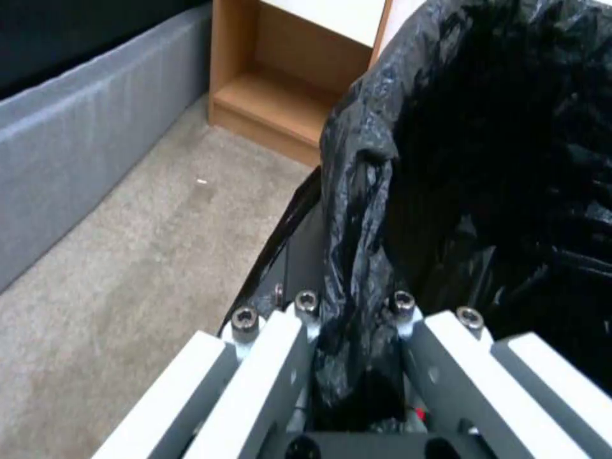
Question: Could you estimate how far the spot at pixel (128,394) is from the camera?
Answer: 16.5 in

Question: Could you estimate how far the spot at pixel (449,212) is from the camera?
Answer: 7.9 in

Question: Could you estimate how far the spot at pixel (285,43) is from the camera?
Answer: 40.2 in

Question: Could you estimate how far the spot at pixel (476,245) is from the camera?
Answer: 8.3 in

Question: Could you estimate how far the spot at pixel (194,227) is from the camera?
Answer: 24.8 in

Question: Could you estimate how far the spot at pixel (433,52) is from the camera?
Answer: 4.9 in

